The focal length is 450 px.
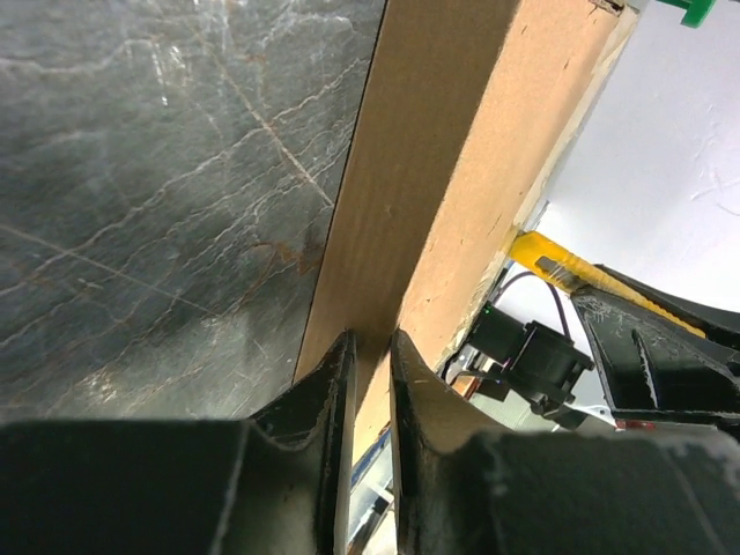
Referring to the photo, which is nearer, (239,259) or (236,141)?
(236,141)

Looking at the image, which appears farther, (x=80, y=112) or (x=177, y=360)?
(x=177, y=360)

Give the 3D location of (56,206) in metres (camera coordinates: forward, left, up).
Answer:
(0.063, 0.045, 0.010)

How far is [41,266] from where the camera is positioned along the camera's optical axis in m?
0.07

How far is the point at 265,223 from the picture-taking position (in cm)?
10.8

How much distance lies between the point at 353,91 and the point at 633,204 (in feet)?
2.43

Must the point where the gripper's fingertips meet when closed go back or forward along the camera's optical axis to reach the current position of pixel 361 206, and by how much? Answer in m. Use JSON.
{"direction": "back", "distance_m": 0.022}

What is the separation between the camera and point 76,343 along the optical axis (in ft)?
0.26

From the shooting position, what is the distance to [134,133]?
0.223ft

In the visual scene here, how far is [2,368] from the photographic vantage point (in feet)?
0.23

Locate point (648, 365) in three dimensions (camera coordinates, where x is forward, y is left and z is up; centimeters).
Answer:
(24.0, -14.5, -4.7)

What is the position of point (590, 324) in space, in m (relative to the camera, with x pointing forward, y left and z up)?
(0.244, -0.115, -0.025)

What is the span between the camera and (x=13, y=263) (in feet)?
0.20

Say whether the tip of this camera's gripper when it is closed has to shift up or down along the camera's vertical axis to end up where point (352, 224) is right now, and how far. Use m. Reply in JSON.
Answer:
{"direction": "up", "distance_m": 0.035}

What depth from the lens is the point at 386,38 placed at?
0.347 feet

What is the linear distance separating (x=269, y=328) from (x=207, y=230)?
0.175 feet

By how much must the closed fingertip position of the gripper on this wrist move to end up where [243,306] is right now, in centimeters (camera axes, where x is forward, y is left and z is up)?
(-3.0, 3.3, 1.2)

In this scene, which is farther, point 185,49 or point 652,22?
point 652,22

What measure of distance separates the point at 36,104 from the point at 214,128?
2.9 centimetres

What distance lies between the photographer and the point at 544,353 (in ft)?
1.81

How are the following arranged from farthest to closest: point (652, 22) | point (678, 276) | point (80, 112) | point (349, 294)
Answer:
point (678, 276) → point (652, 22) → point (349, 294) → point (80, 112)

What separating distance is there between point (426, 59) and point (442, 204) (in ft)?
0.11

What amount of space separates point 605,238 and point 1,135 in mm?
848

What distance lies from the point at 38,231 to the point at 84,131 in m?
0.02

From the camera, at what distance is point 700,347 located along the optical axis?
22.2 cm

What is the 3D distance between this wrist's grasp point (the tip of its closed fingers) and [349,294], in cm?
1.7

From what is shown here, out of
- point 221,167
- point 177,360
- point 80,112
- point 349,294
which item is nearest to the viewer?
point 80,112
